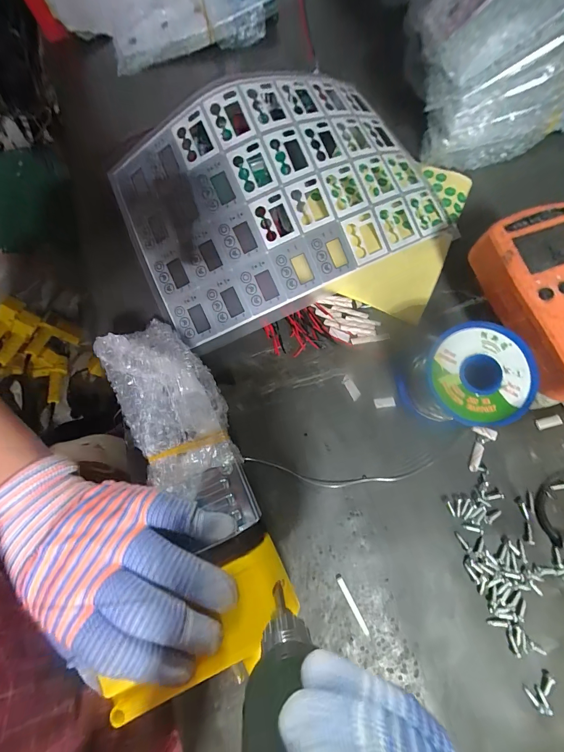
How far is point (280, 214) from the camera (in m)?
0.251
